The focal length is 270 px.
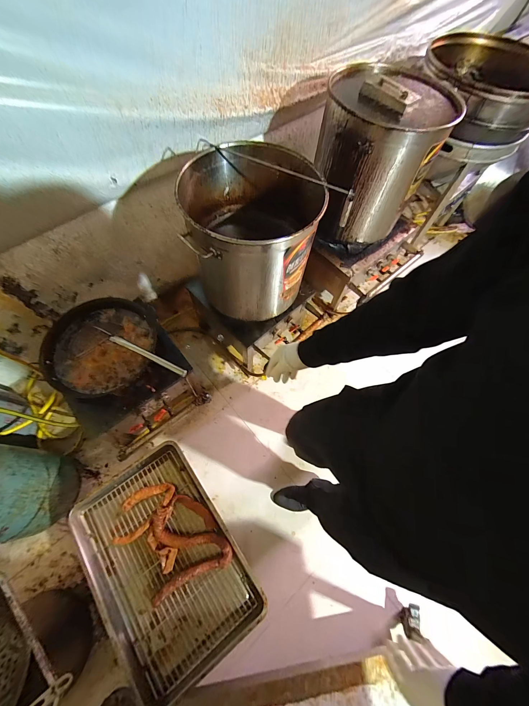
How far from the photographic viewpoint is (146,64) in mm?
851

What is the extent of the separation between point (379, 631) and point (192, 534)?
0.854 meters

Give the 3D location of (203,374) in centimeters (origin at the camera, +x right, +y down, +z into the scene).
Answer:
(-34.6, 12.3, 148.1)

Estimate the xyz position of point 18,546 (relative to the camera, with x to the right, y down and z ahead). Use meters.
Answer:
(-1.035, 0.814, 1.102)

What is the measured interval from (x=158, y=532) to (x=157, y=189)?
1.326 m

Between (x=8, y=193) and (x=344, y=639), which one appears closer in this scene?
(x=8, y=193)

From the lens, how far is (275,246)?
0.763 metres

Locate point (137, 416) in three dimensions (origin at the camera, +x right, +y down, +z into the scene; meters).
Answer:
(-0.516, 0.258, 1.067)

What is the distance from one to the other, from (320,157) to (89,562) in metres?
1.699

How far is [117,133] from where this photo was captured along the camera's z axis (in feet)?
2.921

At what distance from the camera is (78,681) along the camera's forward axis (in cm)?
87.6

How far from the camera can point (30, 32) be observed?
0.669 m

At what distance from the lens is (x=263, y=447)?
132.9 cm

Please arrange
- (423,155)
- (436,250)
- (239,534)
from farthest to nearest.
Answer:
(436,250) > (239,534) > (423,155)

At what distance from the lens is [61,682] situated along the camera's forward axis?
2.174ft

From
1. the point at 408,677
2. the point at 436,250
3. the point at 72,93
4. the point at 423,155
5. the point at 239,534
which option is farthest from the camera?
the point at 436,250

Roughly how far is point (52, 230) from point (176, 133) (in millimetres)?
593

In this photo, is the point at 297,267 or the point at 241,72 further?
the point at 241,72

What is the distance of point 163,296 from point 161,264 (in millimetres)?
178

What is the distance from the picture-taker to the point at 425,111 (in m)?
1.018

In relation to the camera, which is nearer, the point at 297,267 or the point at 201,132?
the point at 297,267

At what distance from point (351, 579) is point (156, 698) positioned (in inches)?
30.22

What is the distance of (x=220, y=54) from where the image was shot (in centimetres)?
97.5
